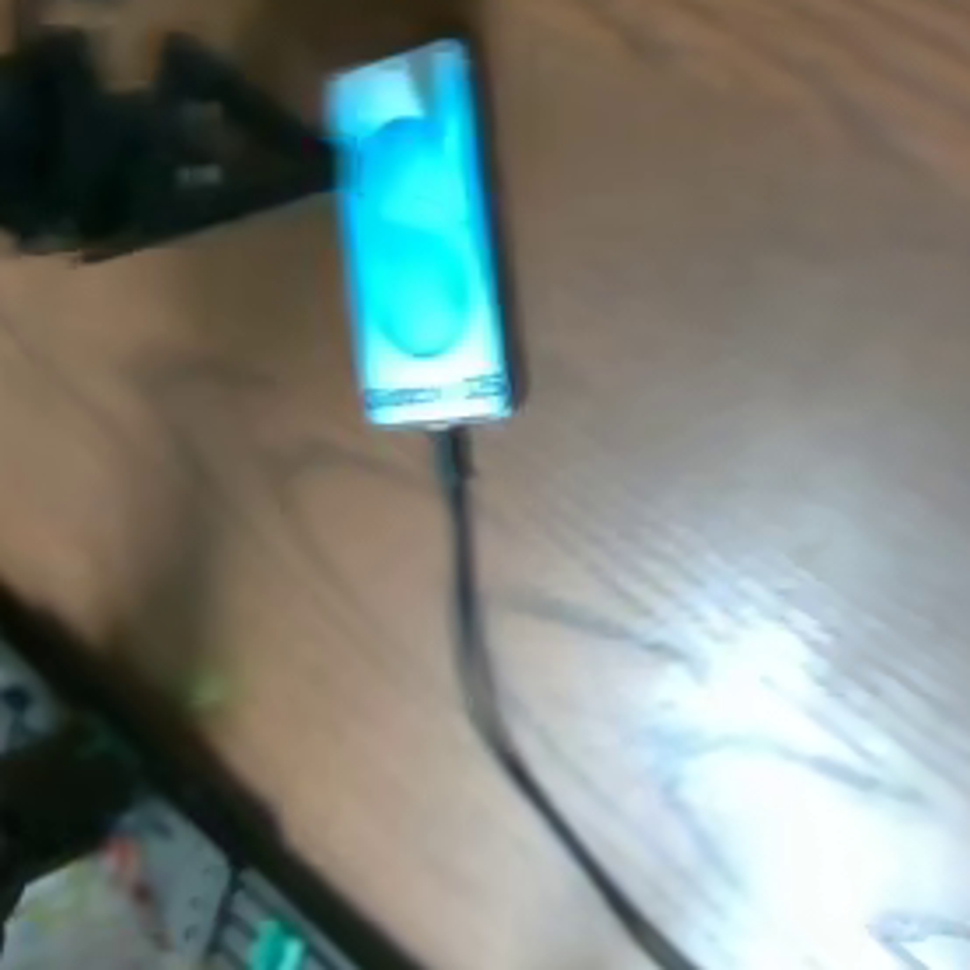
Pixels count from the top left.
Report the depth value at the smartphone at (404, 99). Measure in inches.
17.2 in
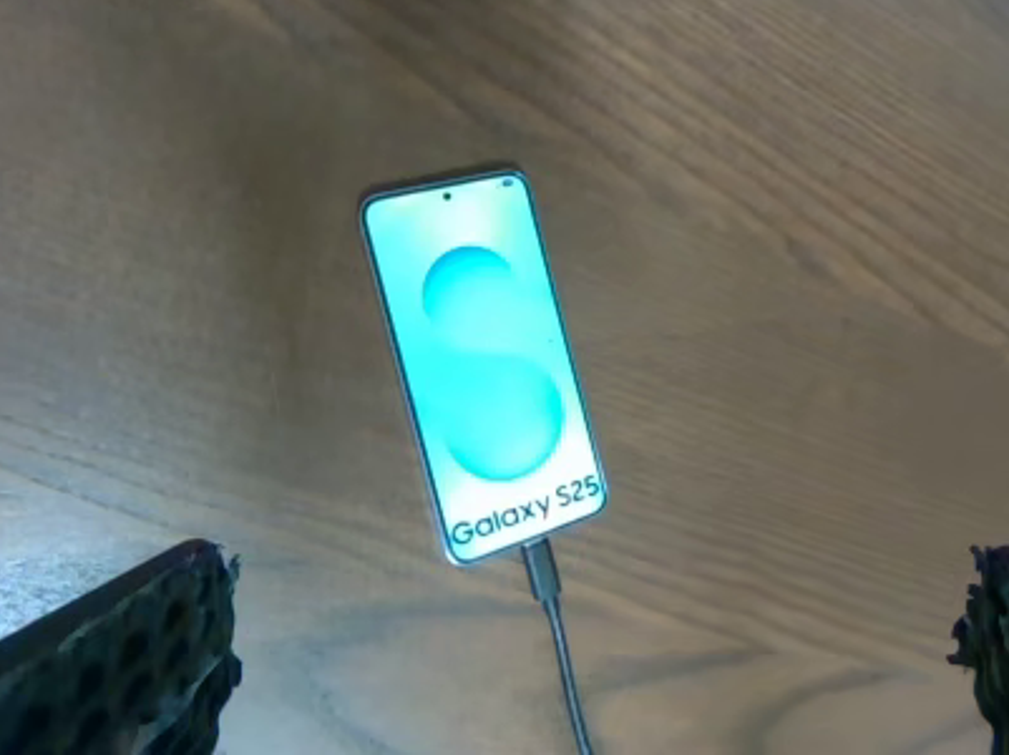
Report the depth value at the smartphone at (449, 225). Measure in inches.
12.6 in
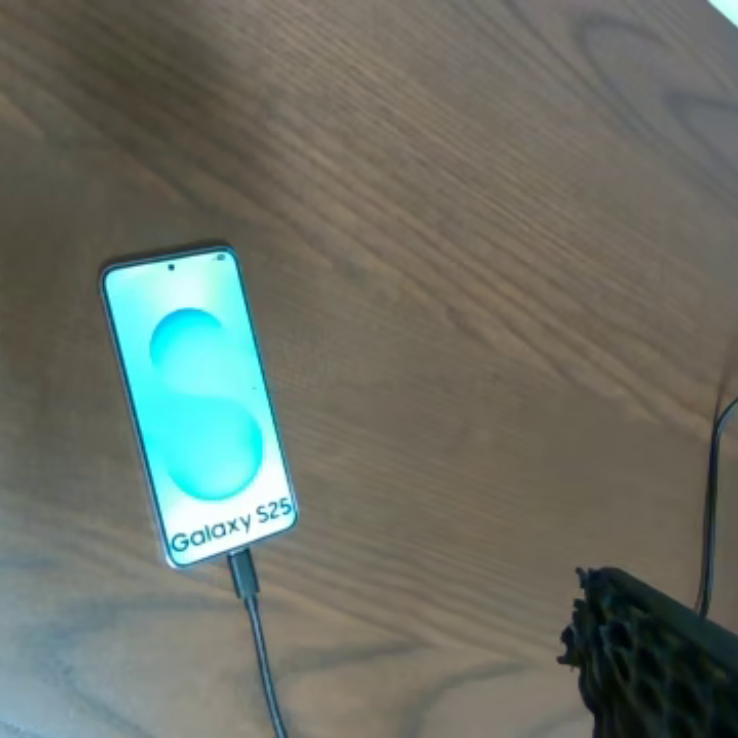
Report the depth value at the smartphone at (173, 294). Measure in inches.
12.5 in
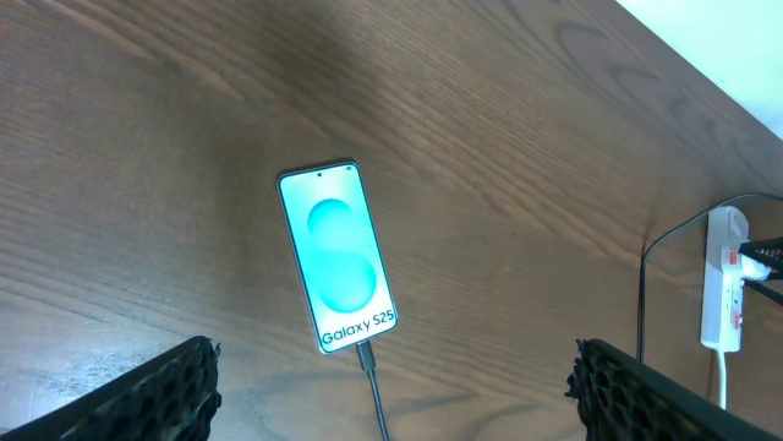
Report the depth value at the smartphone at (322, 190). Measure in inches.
12.6 in
